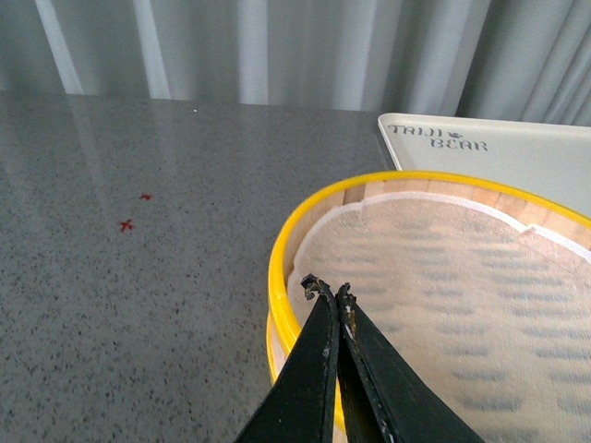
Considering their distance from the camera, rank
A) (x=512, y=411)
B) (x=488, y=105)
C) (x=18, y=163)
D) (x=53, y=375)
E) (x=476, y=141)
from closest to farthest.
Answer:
(x=512, y=411)
(x=53, y=375)
(x=18, y=163)
(x=476, y=141)
(x=488, y=105)

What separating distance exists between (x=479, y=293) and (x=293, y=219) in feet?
0.41

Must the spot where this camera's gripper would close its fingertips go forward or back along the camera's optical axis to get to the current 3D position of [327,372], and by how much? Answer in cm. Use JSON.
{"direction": "back", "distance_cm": 3.2}

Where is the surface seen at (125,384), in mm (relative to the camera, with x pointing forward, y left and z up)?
(198, 92, -85)

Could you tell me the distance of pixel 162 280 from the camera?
0.869ft

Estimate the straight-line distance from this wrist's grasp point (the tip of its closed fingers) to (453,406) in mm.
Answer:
108

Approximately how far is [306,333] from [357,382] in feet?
0.05

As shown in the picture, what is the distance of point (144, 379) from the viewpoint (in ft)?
0.66

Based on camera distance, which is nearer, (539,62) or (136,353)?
(136,353)

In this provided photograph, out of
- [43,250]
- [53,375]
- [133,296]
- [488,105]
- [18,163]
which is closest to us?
[53,375]

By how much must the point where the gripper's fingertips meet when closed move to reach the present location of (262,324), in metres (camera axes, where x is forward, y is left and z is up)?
(0.135, 0.030, -0.041)

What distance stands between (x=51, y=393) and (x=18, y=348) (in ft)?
0.14

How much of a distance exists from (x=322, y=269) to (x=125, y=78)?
0.54m

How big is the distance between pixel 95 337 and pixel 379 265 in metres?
0.18

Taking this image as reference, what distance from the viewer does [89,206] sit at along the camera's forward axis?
13.45 inches

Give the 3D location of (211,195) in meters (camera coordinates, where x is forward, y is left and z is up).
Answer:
(0.368, 0.084, 0.032)

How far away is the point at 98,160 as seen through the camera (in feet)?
1.39

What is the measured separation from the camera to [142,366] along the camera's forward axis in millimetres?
207

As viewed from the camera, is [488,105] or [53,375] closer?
[53,375]

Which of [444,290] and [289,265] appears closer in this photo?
[289,265]

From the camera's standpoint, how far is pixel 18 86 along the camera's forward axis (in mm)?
621

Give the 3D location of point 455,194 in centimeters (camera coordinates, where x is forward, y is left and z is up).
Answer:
(27.7, -12.1, 2.5)

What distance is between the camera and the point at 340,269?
0.772ft

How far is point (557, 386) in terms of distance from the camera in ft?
0.58

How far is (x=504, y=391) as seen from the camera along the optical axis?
173 millimetres

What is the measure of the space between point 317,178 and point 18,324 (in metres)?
0.29

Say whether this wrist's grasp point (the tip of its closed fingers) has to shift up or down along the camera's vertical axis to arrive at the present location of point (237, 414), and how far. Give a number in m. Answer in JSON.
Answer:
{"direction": "down", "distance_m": 0.075}
